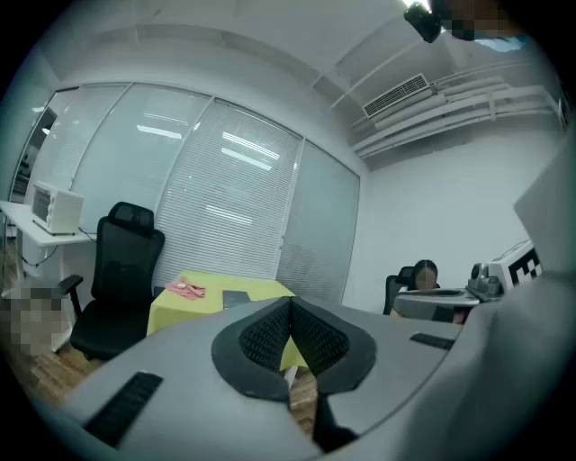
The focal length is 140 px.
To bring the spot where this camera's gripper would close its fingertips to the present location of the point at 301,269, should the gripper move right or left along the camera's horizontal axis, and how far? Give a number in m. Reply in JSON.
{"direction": "right", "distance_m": 0.116}

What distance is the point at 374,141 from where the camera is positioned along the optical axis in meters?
1.662

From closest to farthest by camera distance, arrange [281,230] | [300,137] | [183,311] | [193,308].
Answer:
[183,311], [193,308], [281,230], [300,137]

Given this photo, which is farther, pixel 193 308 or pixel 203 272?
pixel 203 272

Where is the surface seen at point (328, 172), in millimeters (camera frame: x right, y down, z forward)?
(512, -741, 1636)

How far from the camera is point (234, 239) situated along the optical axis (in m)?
1.067

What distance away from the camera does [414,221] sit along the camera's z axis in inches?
51.55

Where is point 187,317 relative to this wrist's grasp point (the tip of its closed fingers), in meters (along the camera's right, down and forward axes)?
(-0.396, 0.282, 0.283)

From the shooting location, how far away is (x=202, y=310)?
17.46 inches

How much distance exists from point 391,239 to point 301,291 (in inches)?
51.44

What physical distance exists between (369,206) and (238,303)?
2.126 metres

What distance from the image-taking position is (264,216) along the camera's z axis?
3.928ft

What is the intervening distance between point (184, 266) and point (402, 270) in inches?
72.97

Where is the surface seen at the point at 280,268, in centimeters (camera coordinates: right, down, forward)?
(-8.5, 37.6, 127.4)

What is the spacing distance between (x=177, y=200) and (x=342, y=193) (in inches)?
72.03

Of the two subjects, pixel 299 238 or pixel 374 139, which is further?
pixel 374 139

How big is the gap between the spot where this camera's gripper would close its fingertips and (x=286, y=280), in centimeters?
127.5

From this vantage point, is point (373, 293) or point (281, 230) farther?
point (373, 293)

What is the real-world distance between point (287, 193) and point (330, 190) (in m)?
0.636

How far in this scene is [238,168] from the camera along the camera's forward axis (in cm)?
109.1

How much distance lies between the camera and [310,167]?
58.63 inches

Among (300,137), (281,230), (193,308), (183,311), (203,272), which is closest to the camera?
(183,311)

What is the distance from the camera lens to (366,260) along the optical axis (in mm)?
1655

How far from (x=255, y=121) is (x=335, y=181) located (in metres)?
1.197

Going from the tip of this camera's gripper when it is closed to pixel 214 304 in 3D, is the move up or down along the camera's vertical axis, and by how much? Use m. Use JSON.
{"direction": "down", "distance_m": 0.283}

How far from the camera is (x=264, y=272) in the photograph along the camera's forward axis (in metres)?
1.179

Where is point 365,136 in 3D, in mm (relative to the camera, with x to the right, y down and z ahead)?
(1339, -1637, 1912)
